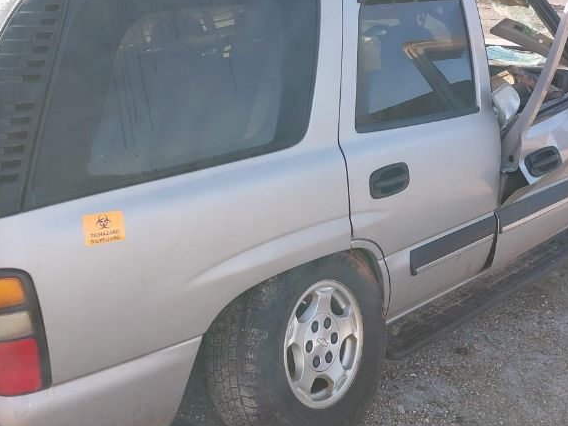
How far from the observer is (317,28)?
2238 millimetres

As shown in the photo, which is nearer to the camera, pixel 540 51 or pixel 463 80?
pixel 463 80

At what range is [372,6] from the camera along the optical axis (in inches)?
97.4

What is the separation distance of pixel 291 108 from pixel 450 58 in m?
1.09

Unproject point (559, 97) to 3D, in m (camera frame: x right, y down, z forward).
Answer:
(1.62, -0.68, 3.54)

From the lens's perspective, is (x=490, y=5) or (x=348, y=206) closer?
(x=348, y=206)

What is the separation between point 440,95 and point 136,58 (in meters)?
1.52

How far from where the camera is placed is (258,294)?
84.4 inches

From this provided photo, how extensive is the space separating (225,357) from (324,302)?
0.46 meters

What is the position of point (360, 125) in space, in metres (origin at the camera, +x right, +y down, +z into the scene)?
(0.30, -0.35, 2.39)

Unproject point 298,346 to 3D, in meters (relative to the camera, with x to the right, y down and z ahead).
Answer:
(0.06, 0.51, 2.32)

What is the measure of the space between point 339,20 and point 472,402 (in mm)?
1856

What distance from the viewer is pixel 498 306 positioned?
3.73 metres

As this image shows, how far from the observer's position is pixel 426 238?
9.06 ft

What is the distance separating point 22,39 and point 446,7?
198 cm

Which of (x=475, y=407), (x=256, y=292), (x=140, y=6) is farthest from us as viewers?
(x=475, y=407)

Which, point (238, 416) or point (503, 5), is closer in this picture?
point (238, 416)

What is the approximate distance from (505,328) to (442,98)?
4.90 ft

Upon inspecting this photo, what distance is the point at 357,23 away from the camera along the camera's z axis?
2.37 metres

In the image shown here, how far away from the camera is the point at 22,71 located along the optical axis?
1.62 meters

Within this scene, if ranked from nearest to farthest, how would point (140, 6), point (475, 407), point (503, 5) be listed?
point (140, 6) < point (475, 407) < point (503, 5)

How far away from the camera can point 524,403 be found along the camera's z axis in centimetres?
289

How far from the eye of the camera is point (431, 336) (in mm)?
2865
